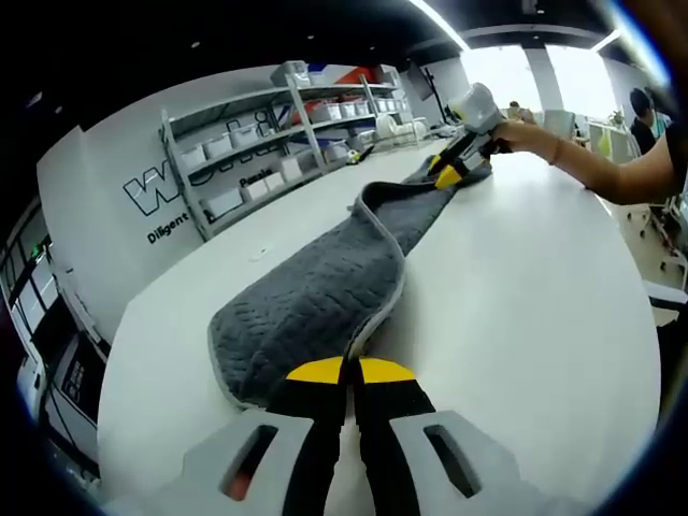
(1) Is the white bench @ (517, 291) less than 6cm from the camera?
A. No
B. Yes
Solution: A.
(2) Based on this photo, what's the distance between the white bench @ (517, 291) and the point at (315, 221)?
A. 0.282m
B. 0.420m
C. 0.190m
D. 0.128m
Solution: B.
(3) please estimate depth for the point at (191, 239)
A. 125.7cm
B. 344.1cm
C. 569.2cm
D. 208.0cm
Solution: D.
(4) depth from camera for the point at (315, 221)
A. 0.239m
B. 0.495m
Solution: B.
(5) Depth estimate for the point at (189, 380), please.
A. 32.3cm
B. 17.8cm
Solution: B.
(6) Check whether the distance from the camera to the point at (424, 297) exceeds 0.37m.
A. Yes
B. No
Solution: B.
